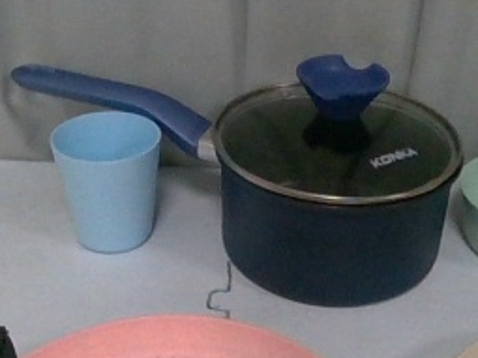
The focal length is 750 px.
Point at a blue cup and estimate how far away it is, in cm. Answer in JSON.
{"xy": [102, 205], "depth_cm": 52.0}
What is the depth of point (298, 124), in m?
0.523
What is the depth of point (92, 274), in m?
0.533
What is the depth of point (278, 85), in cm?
57.4
